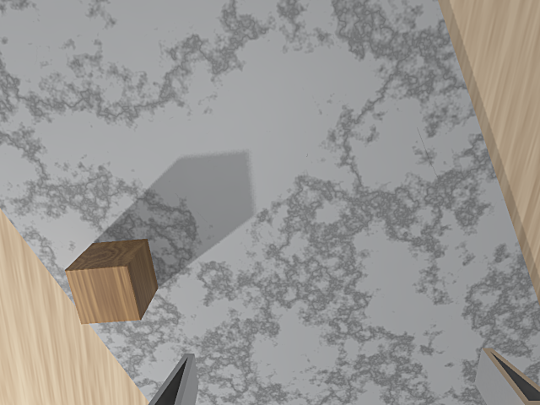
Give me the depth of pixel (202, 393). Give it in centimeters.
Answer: The depth is 29.7 centimeters.
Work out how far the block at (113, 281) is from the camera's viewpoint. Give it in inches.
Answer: Its depth is about 8.9 inches.
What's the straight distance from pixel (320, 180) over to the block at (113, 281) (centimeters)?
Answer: approx 13.2 centimeters
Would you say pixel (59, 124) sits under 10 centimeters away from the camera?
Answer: No.
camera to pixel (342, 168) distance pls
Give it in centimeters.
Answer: It's roughly 23.8 centimeters from the lens.
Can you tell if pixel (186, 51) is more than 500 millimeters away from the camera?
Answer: No.
